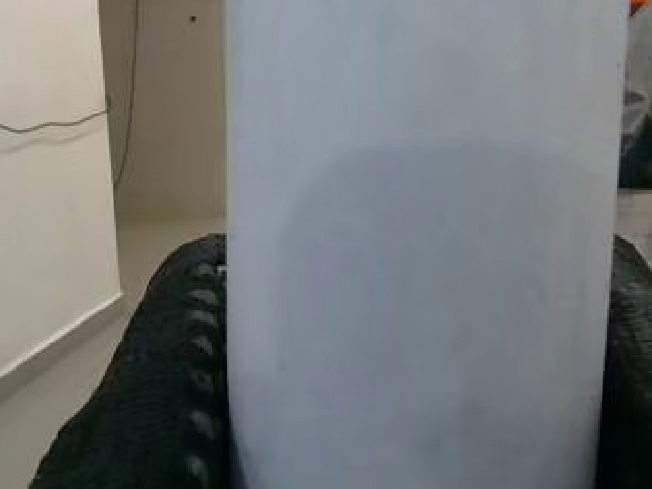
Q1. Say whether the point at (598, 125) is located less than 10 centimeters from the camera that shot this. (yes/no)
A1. Yes.

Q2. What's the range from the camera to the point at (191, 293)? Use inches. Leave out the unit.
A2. 3.0

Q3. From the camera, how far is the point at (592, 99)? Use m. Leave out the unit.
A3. 0.061

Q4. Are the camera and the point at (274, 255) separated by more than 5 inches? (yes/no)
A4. No.

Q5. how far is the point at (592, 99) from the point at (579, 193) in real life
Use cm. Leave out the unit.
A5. 0.7

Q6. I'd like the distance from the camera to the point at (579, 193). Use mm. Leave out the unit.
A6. 60

